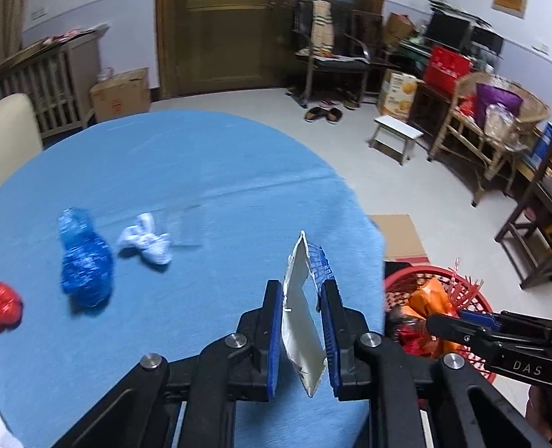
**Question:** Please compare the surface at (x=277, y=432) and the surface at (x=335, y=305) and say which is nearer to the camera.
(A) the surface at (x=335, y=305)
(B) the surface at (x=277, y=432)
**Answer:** (A)

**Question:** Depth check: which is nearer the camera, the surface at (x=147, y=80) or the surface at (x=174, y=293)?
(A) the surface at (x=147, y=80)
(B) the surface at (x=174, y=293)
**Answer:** (B)

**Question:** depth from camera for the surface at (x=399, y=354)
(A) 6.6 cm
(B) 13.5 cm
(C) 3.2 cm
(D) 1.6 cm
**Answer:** (A)

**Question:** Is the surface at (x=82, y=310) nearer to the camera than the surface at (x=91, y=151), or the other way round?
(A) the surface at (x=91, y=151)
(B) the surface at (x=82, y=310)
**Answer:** (B)

